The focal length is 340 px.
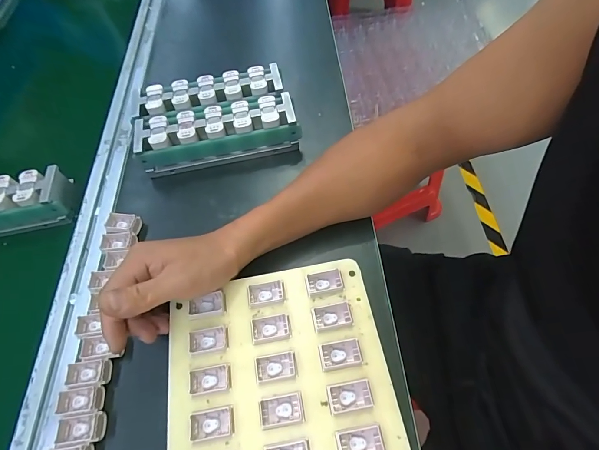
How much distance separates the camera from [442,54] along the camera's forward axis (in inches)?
31.72

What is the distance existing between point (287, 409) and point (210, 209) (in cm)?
22.9

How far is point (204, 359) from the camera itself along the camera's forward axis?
293 millimetres

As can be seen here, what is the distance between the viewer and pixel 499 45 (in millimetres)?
276

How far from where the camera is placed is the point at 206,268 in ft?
0.930

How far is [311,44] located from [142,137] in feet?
1.066

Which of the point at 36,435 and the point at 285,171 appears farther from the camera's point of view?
the point at 285,171

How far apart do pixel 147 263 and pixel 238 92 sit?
253 millimetres

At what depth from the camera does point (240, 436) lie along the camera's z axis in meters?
0.262

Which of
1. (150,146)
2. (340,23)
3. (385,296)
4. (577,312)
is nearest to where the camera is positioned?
(577,312)

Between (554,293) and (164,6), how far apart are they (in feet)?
2.396

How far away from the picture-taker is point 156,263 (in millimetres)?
280

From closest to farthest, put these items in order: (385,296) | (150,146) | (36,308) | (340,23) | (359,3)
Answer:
1. (385,296)
2. (150,146)
3. (36,308)
4. (340,23)
5. (359,3)

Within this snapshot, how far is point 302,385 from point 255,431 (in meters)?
0.048

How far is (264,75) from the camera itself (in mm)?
442

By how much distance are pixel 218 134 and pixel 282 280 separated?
0.192 metres

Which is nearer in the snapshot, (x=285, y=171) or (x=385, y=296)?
(x=385, y=296)

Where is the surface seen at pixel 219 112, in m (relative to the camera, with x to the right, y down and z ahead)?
(-0.095, -0.135, 0.413)

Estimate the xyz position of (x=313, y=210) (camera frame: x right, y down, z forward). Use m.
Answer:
(0.014, -0.014, 0.339)

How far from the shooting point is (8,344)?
2.098 feet

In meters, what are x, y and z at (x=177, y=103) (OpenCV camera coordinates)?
(-0.151, -0.151, 0.428)

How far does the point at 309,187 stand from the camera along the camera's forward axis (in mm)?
337

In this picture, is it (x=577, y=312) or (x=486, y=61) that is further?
(x=486, y=61)
